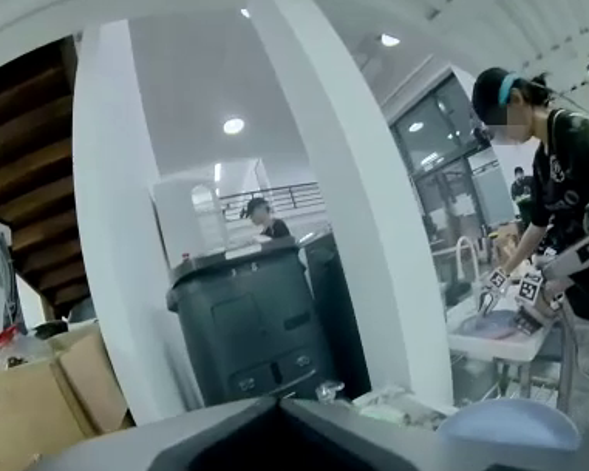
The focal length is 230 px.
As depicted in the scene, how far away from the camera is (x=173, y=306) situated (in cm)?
77.6

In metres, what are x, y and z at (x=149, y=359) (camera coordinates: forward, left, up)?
(0.611, 0.482, -0.393)

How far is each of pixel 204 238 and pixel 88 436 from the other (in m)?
1.594

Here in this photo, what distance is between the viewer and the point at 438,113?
4.835 metres

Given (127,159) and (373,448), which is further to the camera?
(127,159)

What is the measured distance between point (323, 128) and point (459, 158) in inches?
212.51

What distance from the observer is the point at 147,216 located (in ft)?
4.595

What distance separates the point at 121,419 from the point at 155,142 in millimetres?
3635

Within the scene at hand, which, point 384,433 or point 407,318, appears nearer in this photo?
point 384,433

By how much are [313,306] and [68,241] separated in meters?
2.143

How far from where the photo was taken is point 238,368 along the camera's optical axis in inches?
27.81

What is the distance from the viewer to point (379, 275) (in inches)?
27.39

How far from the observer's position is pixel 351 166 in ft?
2.383

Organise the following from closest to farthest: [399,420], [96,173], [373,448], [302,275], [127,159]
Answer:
[373,448], [399,420], [96,173], [302,275], [127,159]

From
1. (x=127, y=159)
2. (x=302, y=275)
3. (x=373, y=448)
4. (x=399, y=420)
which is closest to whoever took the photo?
(x=373, y=448)

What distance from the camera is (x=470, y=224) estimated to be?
4.682 meters

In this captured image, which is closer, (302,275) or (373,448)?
(373,448)

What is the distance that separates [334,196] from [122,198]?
0.882 m

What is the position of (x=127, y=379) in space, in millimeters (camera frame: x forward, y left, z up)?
(506, 500, -409)

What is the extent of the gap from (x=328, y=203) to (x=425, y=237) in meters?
0.364

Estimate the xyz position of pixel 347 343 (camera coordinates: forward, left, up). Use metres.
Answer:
(1.128, -0.287, -0.558)

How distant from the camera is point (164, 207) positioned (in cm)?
174.5

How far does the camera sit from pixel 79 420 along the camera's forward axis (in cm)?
29.3
